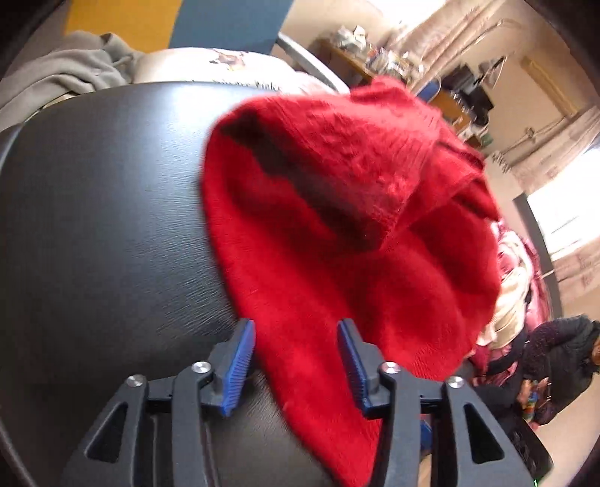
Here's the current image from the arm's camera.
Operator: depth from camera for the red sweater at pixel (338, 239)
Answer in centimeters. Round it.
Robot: 16 cm.
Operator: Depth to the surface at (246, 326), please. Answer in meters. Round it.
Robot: 0.10 m.
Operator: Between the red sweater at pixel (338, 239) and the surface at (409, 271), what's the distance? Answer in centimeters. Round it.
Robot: 6 cm.
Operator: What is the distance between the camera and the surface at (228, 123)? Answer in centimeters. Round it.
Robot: 14 cm.
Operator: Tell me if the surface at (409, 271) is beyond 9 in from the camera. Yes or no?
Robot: No.
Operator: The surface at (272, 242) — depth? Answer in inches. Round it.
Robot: 6 in.
